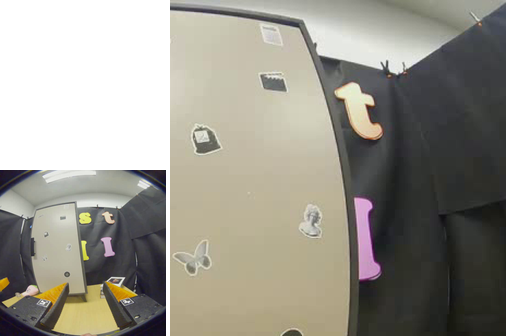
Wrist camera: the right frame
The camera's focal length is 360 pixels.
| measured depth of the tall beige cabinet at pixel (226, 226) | 43.2cm. |
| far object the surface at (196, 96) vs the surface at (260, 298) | The surface at (196, 96). |
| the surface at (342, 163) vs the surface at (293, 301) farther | The surface at (342, 163). |
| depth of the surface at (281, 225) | 47.5cm. |
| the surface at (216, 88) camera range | 50.9cm. |
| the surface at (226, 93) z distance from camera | 51.4cm. |
